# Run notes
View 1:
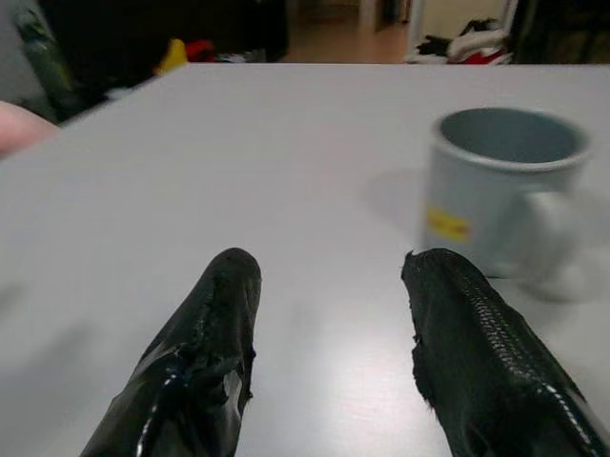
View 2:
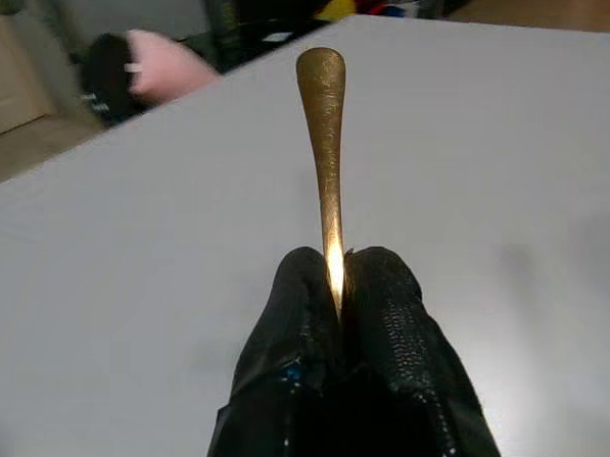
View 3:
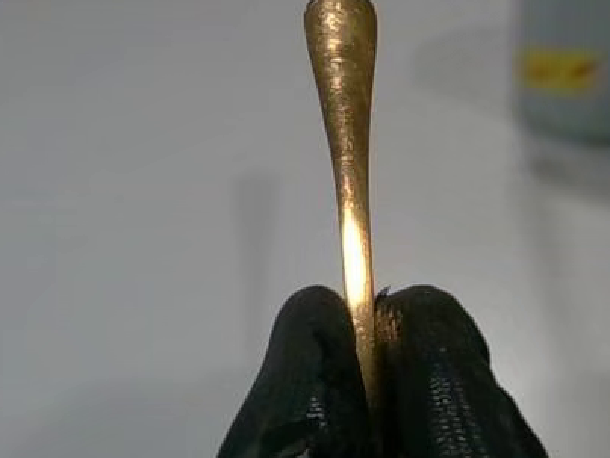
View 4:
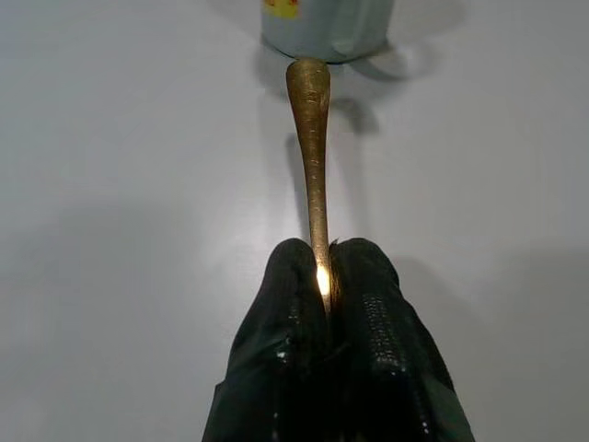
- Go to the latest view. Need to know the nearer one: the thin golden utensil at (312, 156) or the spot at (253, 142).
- The thin golden utensil at (312, 156) is in front.
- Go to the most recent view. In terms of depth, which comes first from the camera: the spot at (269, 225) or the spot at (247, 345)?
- It's the spot at (247, 345).
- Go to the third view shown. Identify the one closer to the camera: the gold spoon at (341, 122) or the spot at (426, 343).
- The spot at (426, 343) is nearer the lens.
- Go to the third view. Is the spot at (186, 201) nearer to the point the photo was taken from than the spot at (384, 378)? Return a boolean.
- False
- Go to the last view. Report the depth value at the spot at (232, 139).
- 174 mm from the camera.
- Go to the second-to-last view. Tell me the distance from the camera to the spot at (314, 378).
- Roughly 70 mm.
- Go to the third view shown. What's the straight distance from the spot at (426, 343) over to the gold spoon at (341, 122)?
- Close to 54 mm.
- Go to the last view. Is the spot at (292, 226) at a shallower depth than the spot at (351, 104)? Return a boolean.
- True
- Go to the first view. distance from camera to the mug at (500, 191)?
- Approximately 187 mm.
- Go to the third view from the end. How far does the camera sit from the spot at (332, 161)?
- The camera is 111 mm from the spot at (332, 161).
